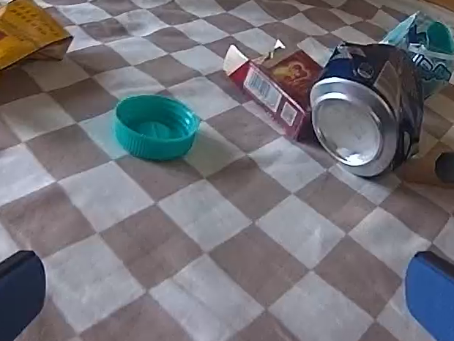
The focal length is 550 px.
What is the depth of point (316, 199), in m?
0.306
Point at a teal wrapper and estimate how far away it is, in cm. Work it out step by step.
Pixel: (424, 45)
Edges: (405, 18), (449, 80)
Span in pixels = sqrt((449 - 405)^2 + (80 - 18)^2) = 76 px
Actual span ≈ 6.0 cm
Distance = focal length * actual span / span in pixels = 550 * 6.0 / 76 = 43.4 cm
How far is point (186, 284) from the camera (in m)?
0.232
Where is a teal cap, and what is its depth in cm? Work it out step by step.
Pixel: (154, 126)
Edges: (113, 127), (199, 127)
Span in pixels = 199 - 113 = 86 px
Actual span ≈ 5.1 cm
Distance = focal length * actual span / span in pixels = 550 * 5.1 / 86 = 32.6 cm
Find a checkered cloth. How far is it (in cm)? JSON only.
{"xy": [153, 254], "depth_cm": 24.4}
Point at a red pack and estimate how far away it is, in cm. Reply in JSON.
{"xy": [277, 82], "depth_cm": 36.5}
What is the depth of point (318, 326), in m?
0.226
